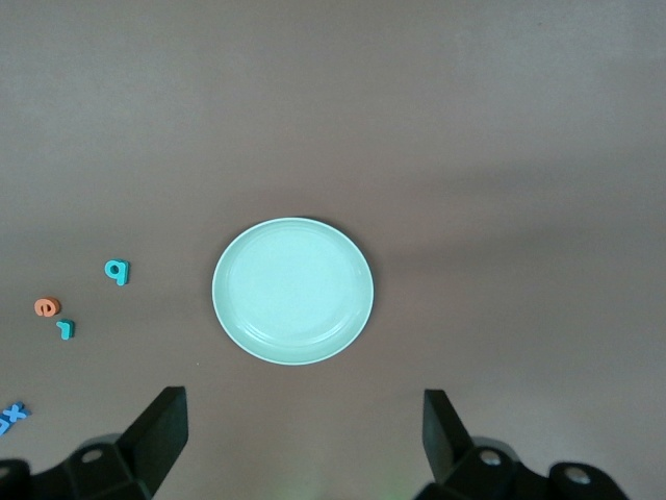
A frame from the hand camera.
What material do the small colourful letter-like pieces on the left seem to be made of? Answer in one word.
Plastic

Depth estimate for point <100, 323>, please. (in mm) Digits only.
527

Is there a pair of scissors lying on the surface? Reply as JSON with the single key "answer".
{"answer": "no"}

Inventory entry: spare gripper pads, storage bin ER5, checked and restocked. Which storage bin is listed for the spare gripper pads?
The spare gripper pads are listed in storage bin ER5.

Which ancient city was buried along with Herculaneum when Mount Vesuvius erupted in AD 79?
The city of Pompeii was buried by the eruption.

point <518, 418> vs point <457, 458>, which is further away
point <518, 418>

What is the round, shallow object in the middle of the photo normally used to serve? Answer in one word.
Food

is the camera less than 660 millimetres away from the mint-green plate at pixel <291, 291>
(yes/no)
Yes

